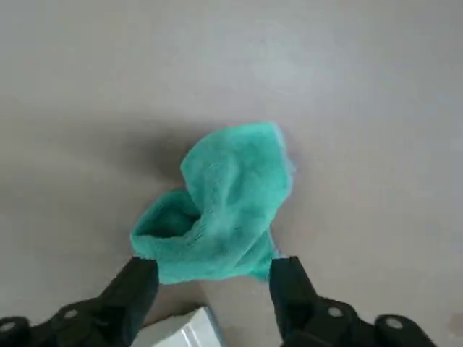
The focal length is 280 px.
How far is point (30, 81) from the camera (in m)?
0.20
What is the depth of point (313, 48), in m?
0.21
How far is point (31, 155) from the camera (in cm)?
21.9
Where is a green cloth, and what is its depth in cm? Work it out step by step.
Pixel: (205, 231)
Endpoints: (208, 134), (214, 279)
Size in the image = √((214 - 208)² + (279 - 134)²) = 145 px
Real size ≈ 10.2 cm
Distance = focal length · real size / size in the image = 280 · 10.2 / 145 = 19.7 cm
